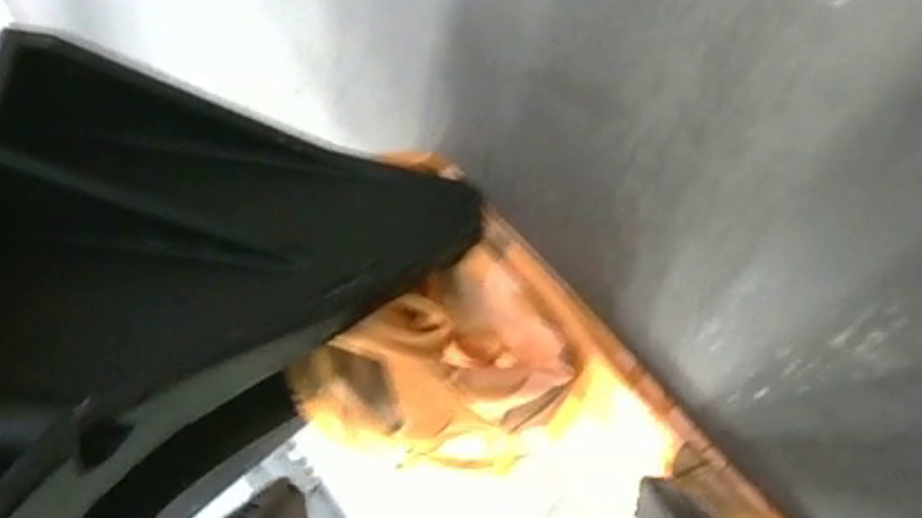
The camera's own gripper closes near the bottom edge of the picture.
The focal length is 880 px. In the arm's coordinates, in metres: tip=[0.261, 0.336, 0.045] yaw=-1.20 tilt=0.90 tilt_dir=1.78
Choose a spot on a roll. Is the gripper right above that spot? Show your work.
Roll: at (452, 357)
Spot straight below the gripper: (599, 416)
Offset right in the image ≈ -0.017 m
Offset up in the image ≈ 0.013 m
Image right, in the arm's axes = (cos(yaw), sin(yaw)) = (cos(-1.20), sin(-1.20)) = (0.362, -0.932)
Image up, in the arm's axes = (-sin(yaw), cos(yaw)) = (0.932, 0.362)
Move = offset right * image right + offset up * image up = -0.017 * (0.362, -0.932) + 0.013 * (0.932, 0.362) = (0.006, 0.021) m
Goal = tip + move = (0.261, 0.336) + (0.006, 0.021) = (0.267, 0.357) m
Length of the move = sqrt(0.006^2 + 0.021^2) = 0.022 m
Lined up (within 0.02 m)? 0.022 >= 0.02, so no
